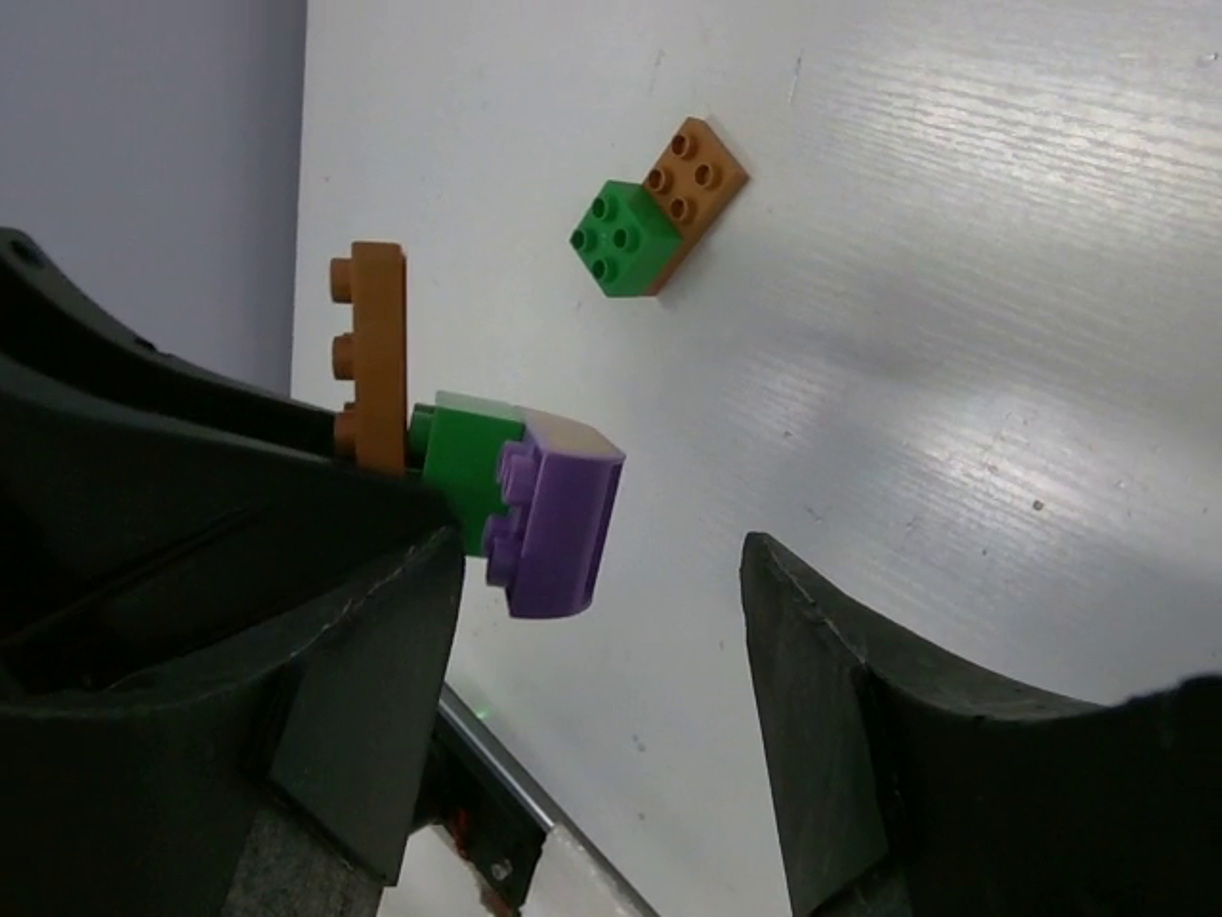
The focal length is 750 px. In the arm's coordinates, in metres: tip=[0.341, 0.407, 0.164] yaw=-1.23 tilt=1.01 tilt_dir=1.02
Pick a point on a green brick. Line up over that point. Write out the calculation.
Green brick: pixel (459, 469)
Spot straight below the gripper: (600, 547)
Gap right in the picture ≈ -0.025 m
Gap up in the picture ≈ 0.014 m
Picture right, in the arm's axes = (cos(yaw), sin(yaw)) = (cos(-1.23), sin(-1.23)) = (0.334, -0.942)
Picture up, in the arm's axes = (-sin(yaw), cos(yaw)) = (0.942, 0.334)
Move = gap right * picture right + gap up * picture up = -0.025 * (0.334, -0.942) + 0.014 * (0.942, 0.334) = (0.005, 0.028) m
New position = tip + move = (0.341, 0.407) + (0.005, 0.028) = (0.346, 0.435) m
Distance to move = sqrt(0.005^2 + 0.028^2) = 0.028 m
Lined up before the move (within 0.02 m)? 0.028 >= 0.02, so no
